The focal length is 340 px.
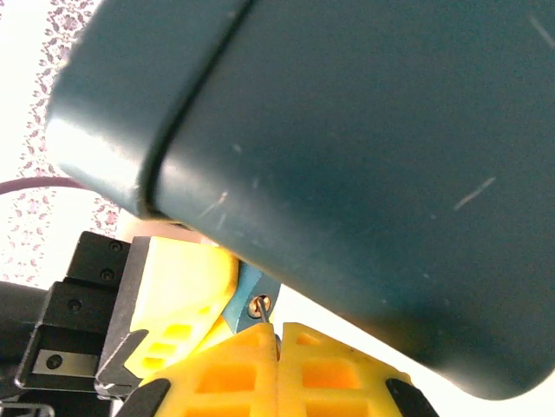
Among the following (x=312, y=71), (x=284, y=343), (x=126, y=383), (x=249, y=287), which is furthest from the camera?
(x=126, y=383)

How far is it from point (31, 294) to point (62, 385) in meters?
0.083

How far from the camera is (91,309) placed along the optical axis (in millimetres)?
154

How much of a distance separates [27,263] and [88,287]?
2.015 feet

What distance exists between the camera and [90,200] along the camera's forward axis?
670 mm

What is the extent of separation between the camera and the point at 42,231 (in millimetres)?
641

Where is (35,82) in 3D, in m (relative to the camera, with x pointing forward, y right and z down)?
(0.633, -0.453, -0.244)

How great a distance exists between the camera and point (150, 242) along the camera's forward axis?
12.7 cm

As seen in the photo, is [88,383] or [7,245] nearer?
[88,383]

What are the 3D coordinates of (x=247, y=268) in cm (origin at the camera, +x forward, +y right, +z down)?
(11.5, -1.0, 1.9)

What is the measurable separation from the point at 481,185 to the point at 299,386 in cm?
4.6

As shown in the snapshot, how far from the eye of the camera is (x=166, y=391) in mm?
61

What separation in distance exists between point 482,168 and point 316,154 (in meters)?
0.025

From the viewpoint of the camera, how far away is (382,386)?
6.1 cm

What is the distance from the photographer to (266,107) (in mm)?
52

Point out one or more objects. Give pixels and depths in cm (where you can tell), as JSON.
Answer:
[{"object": "tiny teal padlock", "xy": [242, 294], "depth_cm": 11.2}, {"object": "thin grey metal key", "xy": [265, 320]}]

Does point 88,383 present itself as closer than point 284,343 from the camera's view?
No

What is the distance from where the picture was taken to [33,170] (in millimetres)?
634
